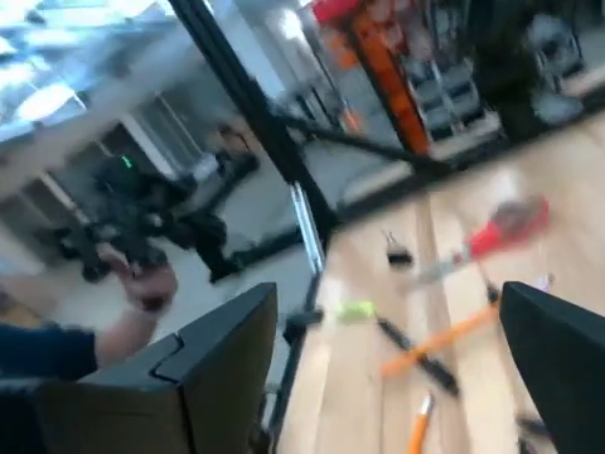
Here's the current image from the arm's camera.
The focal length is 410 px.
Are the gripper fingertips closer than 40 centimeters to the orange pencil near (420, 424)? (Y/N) Y.
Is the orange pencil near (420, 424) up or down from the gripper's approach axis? down
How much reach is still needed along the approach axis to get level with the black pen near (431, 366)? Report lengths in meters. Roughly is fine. 0.20
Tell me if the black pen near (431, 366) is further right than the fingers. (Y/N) Y.
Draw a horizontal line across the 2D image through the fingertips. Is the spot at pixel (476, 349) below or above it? Below.
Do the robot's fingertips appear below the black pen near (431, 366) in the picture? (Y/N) N.
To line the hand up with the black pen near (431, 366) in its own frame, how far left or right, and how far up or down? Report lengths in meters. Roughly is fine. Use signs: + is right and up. [0.06, -0.18]
